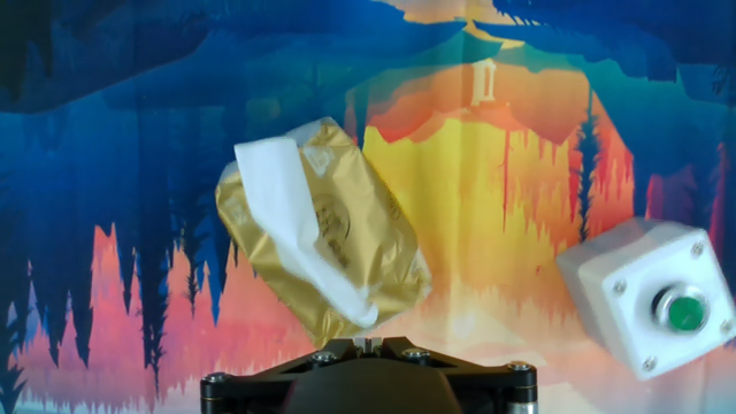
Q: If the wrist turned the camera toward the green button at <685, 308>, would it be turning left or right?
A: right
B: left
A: A
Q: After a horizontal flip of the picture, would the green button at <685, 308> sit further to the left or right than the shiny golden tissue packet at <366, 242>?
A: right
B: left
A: B
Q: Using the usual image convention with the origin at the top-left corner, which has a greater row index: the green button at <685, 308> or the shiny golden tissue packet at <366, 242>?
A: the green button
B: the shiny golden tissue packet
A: A
